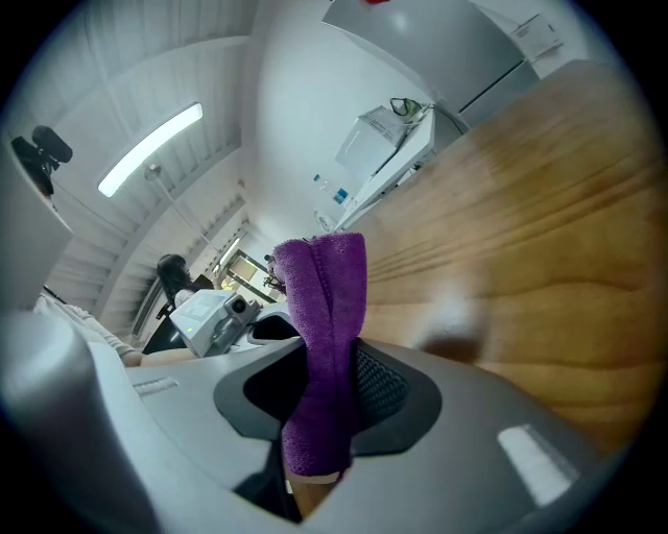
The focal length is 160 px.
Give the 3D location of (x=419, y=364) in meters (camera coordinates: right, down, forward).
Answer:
(0.040, 0.047, 0.061)

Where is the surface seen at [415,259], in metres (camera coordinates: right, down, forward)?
(0.100, -0.005, 0.179)

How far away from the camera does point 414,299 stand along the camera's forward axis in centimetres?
14.4

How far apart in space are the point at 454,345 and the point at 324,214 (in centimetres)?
279.7

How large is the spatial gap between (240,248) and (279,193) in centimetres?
248.4

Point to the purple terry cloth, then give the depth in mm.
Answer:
(326,314), 93 mm

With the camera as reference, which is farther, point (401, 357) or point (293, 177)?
point (293, 177)

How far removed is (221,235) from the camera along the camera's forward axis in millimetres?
3820

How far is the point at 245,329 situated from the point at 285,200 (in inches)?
127.67

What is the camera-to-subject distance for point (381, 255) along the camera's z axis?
266mm

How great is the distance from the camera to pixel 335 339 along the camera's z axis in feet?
0.300

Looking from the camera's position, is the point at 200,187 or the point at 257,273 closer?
the point at 200,187

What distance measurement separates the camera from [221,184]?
8.842ft

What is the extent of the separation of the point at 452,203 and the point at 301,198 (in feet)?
9.421

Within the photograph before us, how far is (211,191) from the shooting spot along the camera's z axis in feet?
8.338

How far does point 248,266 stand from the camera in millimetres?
4359

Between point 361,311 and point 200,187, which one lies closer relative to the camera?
point 361,311

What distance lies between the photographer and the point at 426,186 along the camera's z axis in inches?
10.35
